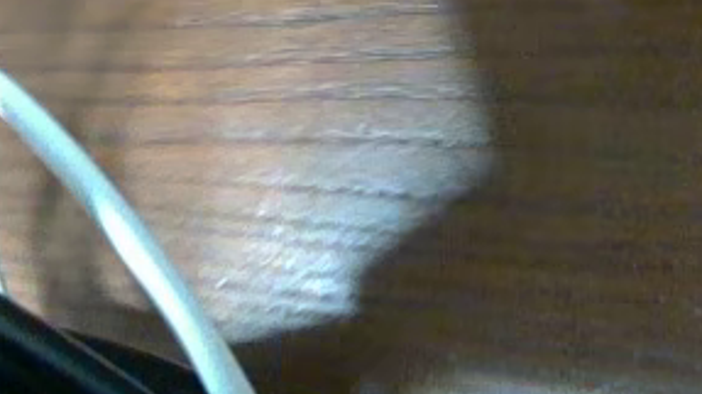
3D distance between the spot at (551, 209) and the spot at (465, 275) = 1.4 centimeters.
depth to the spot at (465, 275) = 10.5 centimeters.
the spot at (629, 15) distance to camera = 9.2 centimeters.
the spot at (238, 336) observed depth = 12.0 centimeters.
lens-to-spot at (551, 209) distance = 9.9 centimeters.
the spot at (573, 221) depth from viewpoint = 9.9 centimeters.
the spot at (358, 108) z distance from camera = 10.6 centimeters.
